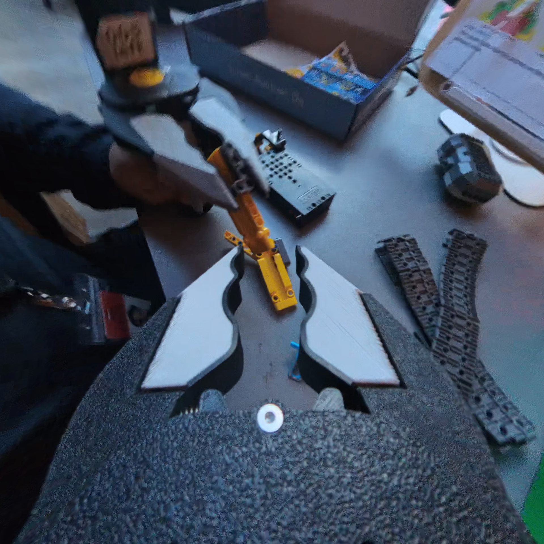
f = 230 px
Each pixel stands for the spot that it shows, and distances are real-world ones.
d(the spot at [452, 130], the spot at [265, 157])	0.34 m
less depth (the spot at [452, 130] vs the spot at [317, 336])	the spot at [317, 336]
further back: the spot at [269, 86] or the spot at [465, 310]	the spot at [269, 86]
Euclidean distance the spot at [317, 336] to the spot at [475, 359]	0.22 m
the spot at [230, 487] camera depth	0.04 m
